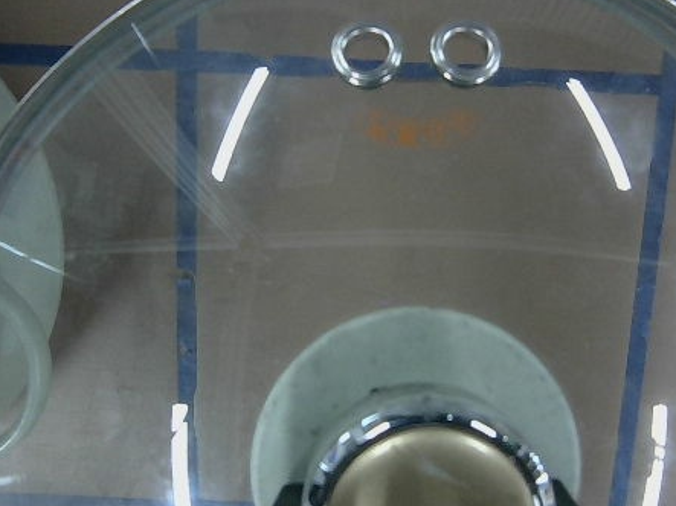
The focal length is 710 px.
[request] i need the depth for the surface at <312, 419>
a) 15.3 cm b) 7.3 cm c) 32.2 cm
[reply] a
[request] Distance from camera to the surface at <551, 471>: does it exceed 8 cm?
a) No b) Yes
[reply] b
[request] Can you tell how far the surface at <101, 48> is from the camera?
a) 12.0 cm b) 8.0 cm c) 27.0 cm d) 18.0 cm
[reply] d
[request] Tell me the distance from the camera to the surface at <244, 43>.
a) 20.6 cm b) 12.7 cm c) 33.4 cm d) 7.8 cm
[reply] c
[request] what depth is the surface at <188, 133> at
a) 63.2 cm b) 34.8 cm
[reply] b
